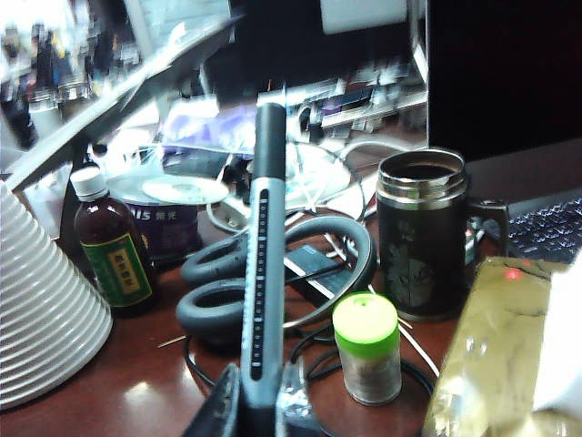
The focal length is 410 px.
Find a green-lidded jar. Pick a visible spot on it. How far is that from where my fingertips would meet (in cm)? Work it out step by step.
Where the fingertips would meet: at (257, 378), depth ≈ 9.6 cm
Green-lidded jar: at (365, 318), depth ≈ 31.7 cm
Forward = object depth − fingertip depth = 31.7 − 9.6 = 22.1 cm
Right of the fingertips ≈ 6.2 cm
Down from the fingertips ≈ 4.0 cm
Distance = √(forward² + right² + down²) = √(22.1² + 6.2² + 4.0²) = 23.3 cm
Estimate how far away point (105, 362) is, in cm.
43.7
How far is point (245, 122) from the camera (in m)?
0.889
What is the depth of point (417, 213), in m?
0.356
